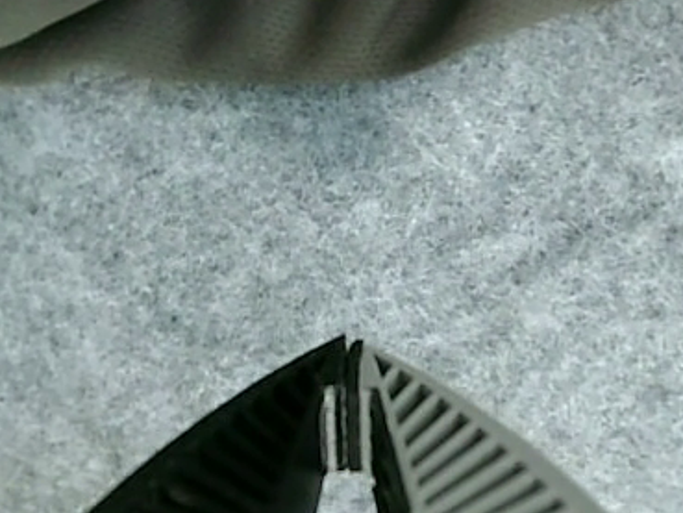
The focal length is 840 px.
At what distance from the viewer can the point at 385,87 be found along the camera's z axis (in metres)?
0.142

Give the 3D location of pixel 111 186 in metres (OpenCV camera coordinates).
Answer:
(-0.039, -0.012, 0.143)

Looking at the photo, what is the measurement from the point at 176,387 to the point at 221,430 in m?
0.051

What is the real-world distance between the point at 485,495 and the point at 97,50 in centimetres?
8.8

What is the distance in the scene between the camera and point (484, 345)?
0.156 m

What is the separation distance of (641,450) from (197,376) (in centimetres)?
8.7

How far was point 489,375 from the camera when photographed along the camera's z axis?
0.158 metres

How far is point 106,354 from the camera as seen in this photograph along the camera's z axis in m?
0.152

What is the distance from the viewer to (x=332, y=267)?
15.0cm

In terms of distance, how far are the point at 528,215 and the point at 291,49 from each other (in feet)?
0.170

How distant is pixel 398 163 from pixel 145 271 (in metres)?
0.048

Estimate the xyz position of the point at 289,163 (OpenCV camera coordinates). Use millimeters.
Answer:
(-9, -16, 144)

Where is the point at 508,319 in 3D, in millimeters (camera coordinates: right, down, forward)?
(31, 12, 155)

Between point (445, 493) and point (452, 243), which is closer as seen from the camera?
point (445, 493)

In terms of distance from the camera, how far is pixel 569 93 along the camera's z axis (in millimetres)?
144

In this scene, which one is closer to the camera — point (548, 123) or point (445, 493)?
point (445, 493)

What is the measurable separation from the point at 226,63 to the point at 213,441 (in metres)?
0.060

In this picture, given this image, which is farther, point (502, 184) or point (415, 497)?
point (502, 184)

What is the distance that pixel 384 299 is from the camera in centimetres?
15.2

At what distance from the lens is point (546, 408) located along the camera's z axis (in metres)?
0.161

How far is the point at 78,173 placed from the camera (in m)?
0.142
